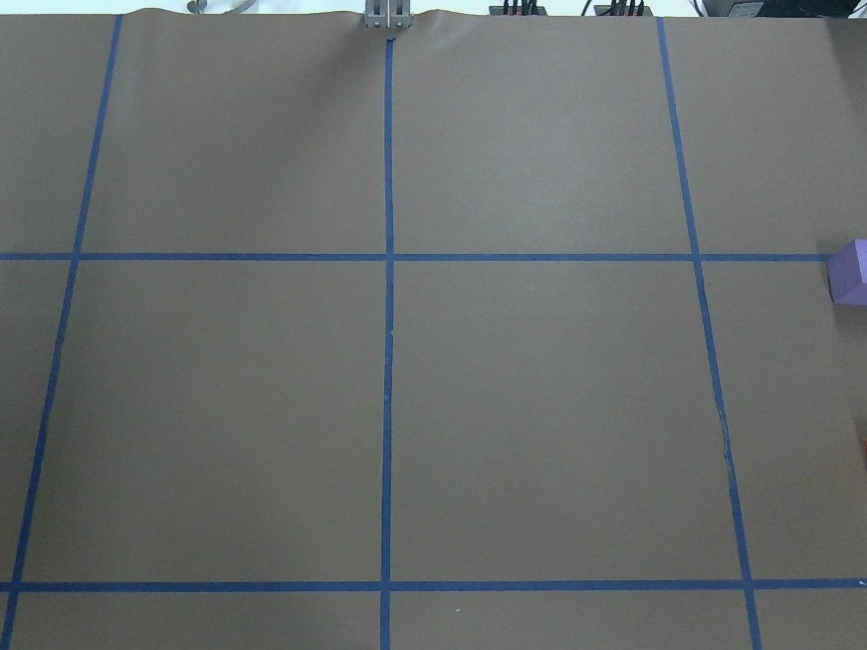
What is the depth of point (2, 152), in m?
0.94
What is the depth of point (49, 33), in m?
1.03
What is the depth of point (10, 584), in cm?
75.4
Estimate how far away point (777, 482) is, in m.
0.80
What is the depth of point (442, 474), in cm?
80.6
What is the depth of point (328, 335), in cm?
86.1
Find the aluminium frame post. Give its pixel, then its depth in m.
(387, 6), 0.986 m
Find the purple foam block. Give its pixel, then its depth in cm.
(860, 273), 83.9 cm
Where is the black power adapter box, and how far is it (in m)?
(722, 0), 1.141 m
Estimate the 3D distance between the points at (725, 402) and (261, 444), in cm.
55.5
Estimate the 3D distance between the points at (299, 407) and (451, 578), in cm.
26.2
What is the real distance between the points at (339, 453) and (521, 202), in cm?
41.0
